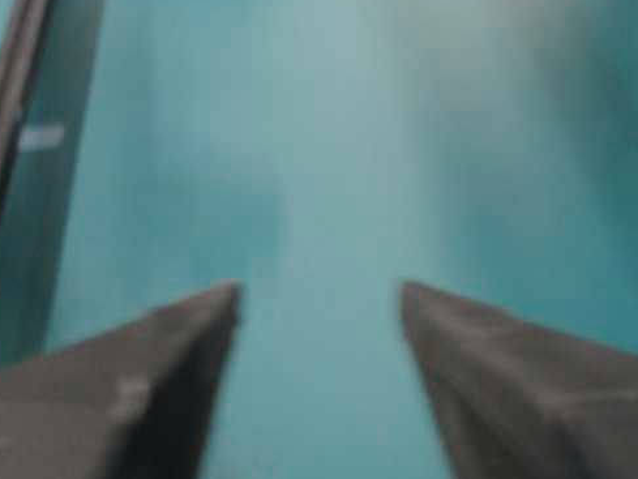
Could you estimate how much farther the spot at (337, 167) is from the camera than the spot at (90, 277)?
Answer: About 2.9 in.
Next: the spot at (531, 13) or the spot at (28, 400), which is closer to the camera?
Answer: The spot at (28, 400).
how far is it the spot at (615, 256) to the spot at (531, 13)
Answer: About 9.6 in.
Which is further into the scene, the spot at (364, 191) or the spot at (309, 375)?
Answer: The spot at (364, 191).
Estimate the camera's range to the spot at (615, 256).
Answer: About 18.4 in.
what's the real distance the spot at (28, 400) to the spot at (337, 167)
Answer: About 16.0 in.
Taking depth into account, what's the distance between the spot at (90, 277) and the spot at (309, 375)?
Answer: About 4.8 in.
